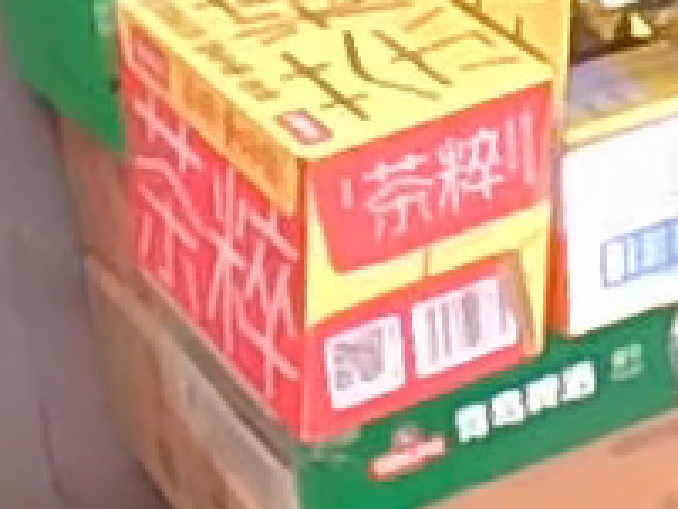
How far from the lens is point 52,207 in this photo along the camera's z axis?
1930 mm

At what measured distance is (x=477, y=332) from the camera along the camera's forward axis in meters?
1.445

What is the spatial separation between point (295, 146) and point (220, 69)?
0.125m

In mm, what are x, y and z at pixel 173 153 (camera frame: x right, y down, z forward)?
(-116, -71, 1517)

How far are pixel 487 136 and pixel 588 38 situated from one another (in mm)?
97

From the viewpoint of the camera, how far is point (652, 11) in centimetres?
143.1

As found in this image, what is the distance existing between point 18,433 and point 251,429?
52.0 cm

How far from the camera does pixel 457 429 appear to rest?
151.1 cm

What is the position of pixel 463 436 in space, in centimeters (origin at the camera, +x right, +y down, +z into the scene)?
(8.9, 12.9, 151.8)

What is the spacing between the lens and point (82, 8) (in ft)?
5.256

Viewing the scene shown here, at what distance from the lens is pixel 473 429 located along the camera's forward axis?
1.521m

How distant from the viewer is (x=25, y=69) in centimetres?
178.9

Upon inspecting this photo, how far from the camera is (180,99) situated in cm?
147.5

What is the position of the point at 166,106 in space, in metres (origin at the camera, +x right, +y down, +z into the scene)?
(-0.120, -0.104, 1.503)

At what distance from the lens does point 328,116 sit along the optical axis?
1383 mm

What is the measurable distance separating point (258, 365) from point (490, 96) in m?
0.247
